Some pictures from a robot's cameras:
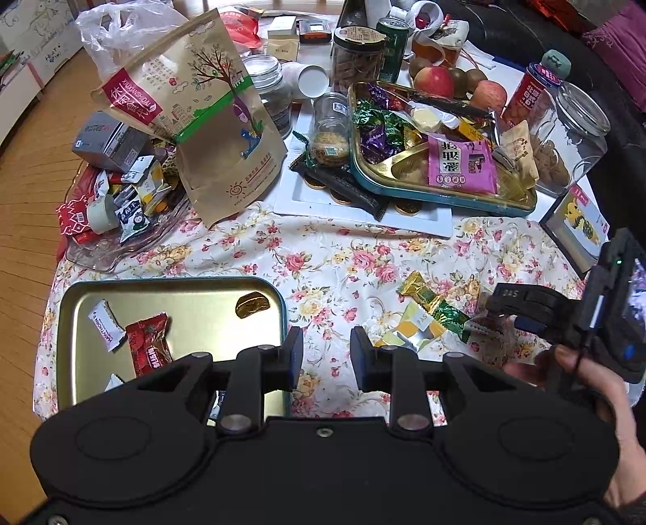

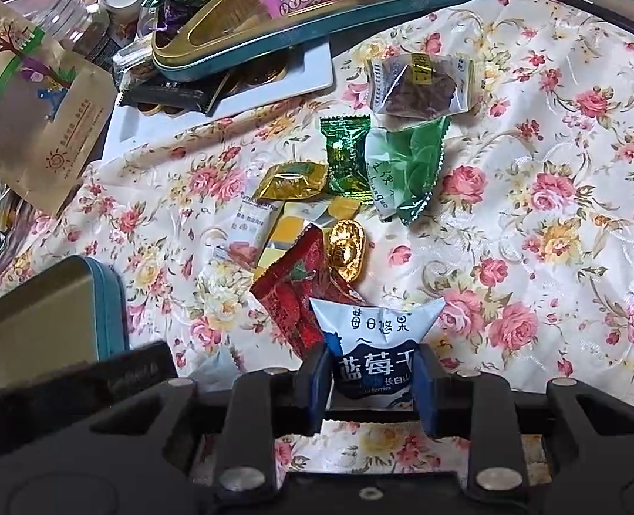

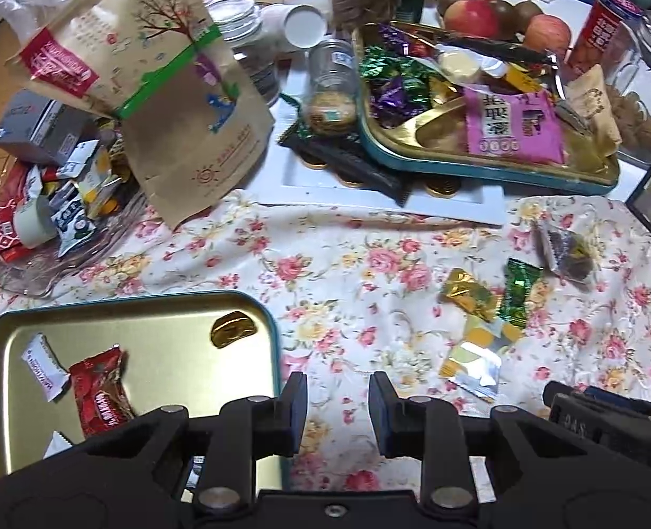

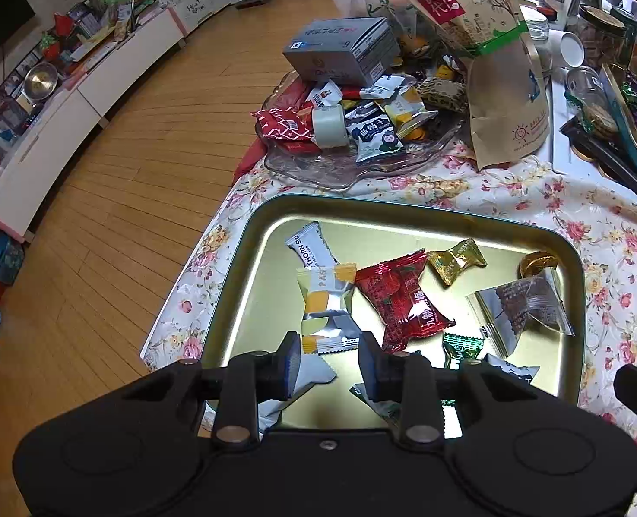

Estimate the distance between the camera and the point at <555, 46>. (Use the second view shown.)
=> The range from the camera to the point at <555, 46> is 23.9 centimeters.
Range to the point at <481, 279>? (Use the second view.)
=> The point at <481, 279> lies at roughly 22.5 centimeters from the camera.
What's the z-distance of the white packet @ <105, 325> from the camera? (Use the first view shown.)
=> The estimated depth of the white packet @ <105, 325> from the camera is 28.6 centimeters.
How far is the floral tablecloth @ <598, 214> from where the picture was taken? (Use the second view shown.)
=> The floral tablecloth @ <598, 214> has a depth from the camera of 20.8 centimeters.
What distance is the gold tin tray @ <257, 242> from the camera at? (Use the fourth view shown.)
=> The gold tin tray @ <257, 242> is at a depth of 30.8 centimeters.
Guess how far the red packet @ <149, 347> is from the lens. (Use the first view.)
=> The image puts the red packet @ <149, 347> at a depth of 26.6 centimeters.
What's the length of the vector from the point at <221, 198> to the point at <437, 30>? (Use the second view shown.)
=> The point at <221, 198> and the point at <437, 30> sit about 19.2 centimeters from each other.
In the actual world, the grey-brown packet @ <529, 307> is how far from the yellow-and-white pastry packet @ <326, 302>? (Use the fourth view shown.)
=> The Euclidean distance from the grey-brown packet @ <529, 307> to the yellow-and-white pastry packet @ <326, 302> measures 15.8 centimeters.
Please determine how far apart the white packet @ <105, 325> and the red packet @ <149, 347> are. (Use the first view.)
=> The straight-line distance between the white packet @ <105, 325> and the red packet @ <149, 347> is 8.5 centimeters.
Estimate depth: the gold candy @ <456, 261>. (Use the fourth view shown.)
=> The camera sees the gold candy @ <456, 261> at a depth of 24.7 centimeters.
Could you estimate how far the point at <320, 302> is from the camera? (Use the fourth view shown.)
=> The scene depth at the point at <320, 302> is 25.3 centimeters.
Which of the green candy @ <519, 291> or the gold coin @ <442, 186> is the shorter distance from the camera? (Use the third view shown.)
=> Weighing the green candy @ <519, 291> against the gold coin @ <442, 186> for camera distance, the nearer is the green candy.
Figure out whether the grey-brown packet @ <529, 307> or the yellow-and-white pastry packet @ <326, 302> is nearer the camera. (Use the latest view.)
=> Of the yellow-and-white pastry packet @ <326, 302> and the grey-brown packet @ <529, 307>, the shallower in depth is the grey-brown packet.
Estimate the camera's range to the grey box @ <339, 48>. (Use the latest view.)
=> The grey box @ <339, 48> has a depth from the camera of 28.9 centimeters.
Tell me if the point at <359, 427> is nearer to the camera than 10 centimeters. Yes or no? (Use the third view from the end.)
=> no
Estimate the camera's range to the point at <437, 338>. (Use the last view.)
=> The range from the camera to the point at <437, 338> is 23.6 centimeters.
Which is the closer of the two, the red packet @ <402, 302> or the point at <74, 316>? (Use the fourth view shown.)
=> Out of the red packet @ <402, 302> and the point at <74, 316>, closest to the camera is the red packet @ <402, 302>.
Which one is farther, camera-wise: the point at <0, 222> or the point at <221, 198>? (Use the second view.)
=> In terms of distance to the camera, between the point at <0, 222> and the point at <221, 198> the larger belongs to the point at <0, 222>.
